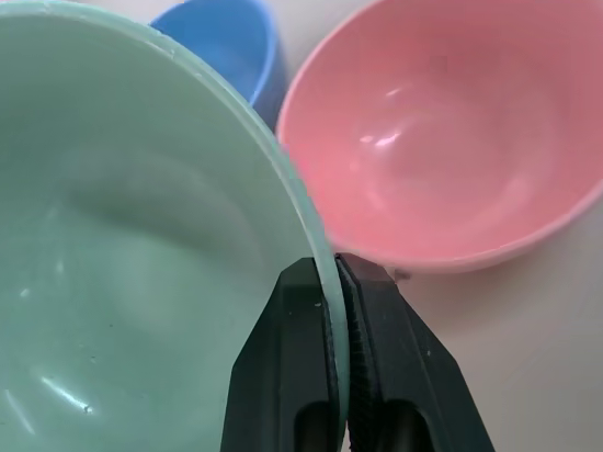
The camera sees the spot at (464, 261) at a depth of 138 millimeters.
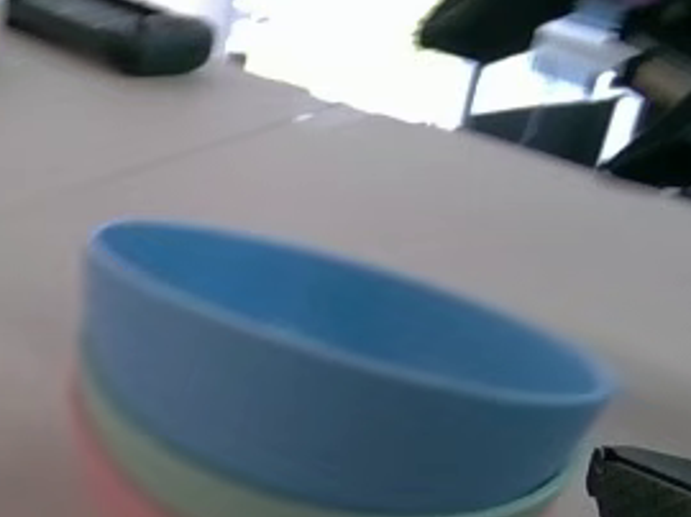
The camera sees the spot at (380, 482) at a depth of 208 millimeters.
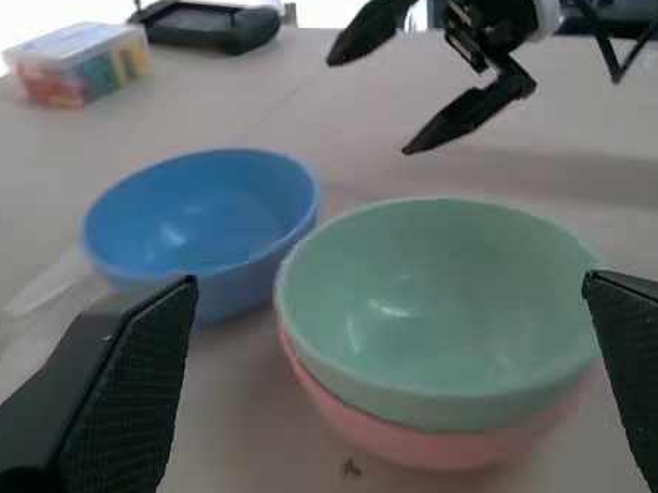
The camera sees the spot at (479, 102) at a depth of 343 millimeters.
